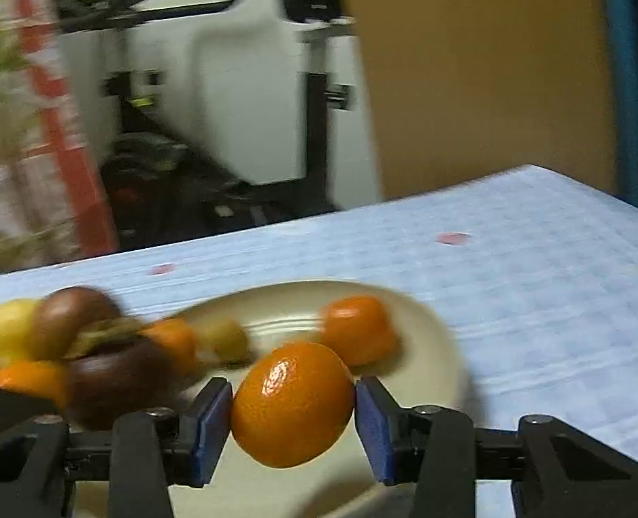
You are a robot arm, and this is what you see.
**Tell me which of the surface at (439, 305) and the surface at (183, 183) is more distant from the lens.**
The surface at (183, 183)

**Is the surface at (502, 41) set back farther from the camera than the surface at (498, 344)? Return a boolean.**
True

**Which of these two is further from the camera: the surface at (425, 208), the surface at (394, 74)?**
The surface at (394, 74)

